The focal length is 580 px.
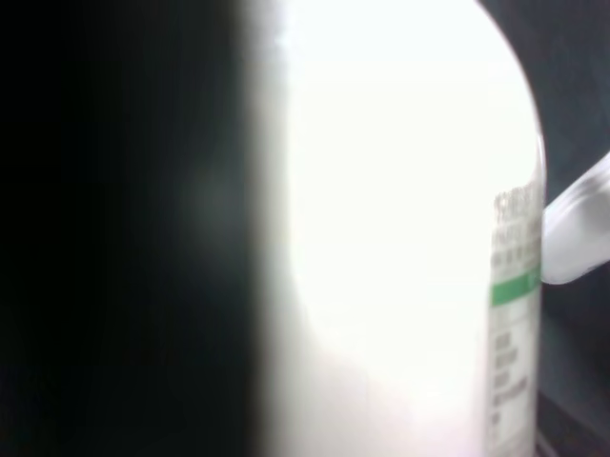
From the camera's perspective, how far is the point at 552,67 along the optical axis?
355mm

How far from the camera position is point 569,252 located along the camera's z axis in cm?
26.1

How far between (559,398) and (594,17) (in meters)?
0.236

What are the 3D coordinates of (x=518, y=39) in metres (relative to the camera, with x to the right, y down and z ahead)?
(0.130, -0.117, 0.361)

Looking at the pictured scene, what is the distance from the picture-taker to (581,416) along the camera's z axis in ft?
0.950

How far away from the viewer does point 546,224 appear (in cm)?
26.1

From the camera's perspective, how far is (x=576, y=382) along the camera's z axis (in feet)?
0.966

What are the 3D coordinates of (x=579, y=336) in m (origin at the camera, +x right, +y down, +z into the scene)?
(0.141, 0.055, 0.302)

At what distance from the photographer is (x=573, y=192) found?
0.778 ft

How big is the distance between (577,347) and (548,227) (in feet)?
0.260

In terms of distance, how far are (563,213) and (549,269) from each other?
0.050m

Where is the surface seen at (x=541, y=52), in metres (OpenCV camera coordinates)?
(0.143, -0.108, 0.358)

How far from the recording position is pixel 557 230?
256mm

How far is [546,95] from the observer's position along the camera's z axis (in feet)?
1.141

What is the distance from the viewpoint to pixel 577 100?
0.348m
